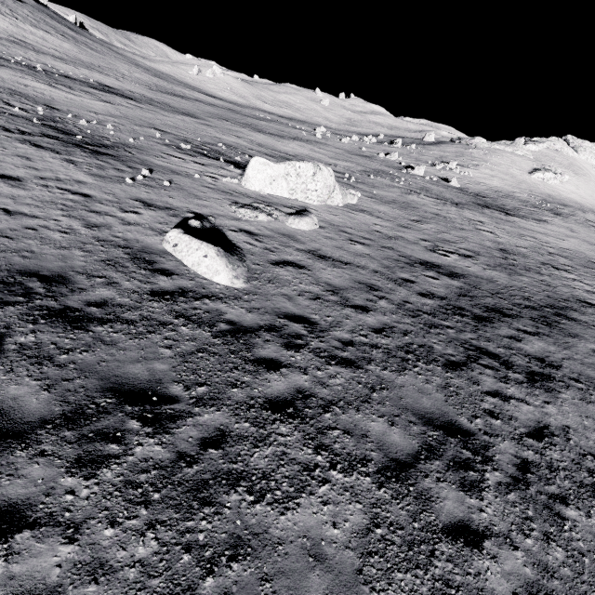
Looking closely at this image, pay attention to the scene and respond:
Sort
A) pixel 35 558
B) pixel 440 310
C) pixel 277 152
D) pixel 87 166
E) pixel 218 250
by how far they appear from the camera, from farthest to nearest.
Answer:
pixel 277 152, pixel 87 166, pixel 440 310, pixel 218 250, pixel 35 558

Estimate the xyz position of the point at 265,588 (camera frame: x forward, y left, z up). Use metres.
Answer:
(3.26, 0.35, -3.18)

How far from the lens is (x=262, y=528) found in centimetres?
372

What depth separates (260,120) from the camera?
171 feet

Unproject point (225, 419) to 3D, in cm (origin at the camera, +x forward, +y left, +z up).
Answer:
(486, 118, -200)

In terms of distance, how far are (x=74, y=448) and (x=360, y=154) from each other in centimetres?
5490

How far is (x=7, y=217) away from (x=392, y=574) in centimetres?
1189

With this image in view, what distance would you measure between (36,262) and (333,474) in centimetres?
801

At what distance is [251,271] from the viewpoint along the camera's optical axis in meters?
9.40

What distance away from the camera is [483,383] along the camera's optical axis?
7664mm

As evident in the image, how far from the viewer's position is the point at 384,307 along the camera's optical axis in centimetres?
974

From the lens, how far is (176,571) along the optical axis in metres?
3.18

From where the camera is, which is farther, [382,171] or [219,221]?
[382,171]

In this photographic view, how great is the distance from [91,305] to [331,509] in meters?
6.01

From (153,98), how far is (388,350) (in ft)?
147

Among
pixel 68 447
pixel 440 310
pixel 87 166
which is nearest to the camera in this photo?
pixel 68 447

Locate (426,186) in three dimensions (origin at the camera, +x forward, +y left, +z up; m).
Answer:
(38.47, -16.65, 14.37)

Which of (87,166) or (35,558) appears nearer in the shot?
(35,558)

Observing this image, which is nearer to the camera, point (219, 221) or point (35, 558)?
point (35, 558)

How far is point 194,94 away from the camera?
5603cm

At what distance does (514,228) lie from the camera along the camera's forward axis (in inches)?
1141

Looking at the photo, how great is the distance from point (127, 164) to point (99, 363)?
523 inches

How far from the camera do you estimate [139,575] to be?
3076mm
